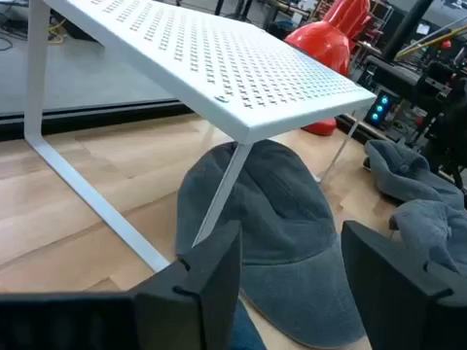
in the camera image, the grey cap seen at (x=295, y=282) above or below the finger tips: below
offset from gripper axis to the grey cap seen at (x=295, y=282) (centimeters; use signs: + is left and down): (-1.4, 11.1)
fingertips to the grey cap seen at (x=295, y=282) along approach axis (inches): 4.4
